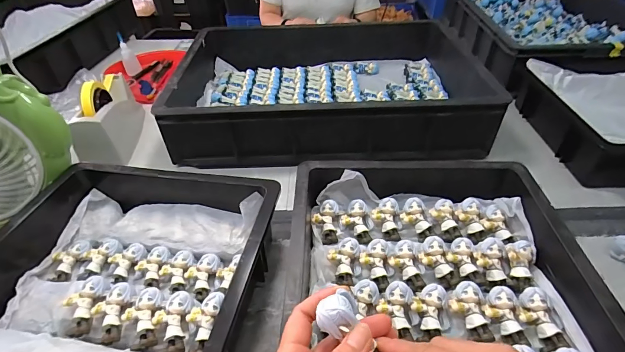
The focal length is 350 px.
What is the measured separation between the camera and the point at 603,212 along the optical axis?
1.700 feet

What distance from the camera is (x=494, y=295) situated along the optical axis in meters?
0.373

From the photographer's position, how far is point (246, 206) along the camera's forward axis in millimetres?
447

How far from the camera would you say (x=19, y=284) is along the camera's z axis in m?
0.396

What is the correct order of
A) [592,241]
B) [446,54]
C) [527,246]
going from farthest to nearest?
[446,54] > [592,241] > [527,246]

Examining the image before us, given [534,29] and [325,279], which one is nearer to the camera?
[325,279]

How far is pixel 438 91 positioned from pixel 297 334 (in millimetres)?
645

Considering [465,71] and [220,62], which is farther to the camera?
[220,62]

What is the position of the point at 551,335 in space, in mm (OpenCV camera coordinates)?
(241, 160, 348)

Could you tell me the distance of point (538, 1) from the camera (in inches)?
40.38

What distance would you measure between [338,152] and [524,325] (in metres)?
0.359

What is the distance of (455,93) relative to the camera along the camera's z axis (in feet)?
2.336

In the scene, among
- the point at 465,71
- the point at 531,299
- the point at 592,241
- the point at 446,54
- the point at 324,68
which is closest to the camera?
the point at 531,299

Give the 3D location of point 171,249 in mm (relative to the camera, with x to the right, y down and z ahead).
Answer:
(-184, 96, 450)

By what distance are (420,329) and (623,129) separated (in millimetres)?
599

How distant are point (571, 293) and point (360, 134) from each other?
13.81 inches

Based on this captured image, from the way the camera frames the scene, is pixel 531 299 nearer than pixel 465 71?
Yes

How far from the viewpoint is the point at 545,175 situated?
575 millimetres

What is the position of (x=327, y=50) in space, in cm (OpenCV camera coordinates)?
(3.8, -31.9, 87.7)

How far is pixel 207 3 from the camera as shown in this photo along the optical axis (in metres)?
2.305

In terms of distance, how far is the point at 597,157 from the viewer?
0.520 m

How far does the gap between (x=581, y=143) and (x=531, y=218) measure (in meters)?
0.220

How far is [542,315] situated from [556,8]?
986 mm
